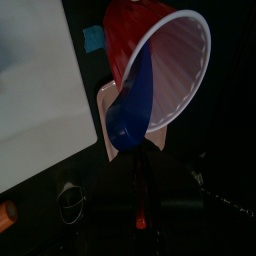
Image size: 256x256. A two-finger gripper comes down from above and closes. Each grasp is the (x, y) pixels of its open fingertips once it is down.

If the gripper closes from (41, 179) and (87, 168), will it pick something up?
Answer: No

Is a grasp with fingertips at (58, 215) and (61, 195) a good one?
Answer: Yes

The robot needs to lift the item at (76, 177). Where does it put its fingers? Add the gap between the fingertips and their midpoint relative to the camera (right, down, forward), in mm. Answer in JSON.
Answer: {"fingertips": [[51, 201], [90, 199]], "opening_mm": 86, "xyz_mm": [-117, 112, 324]}

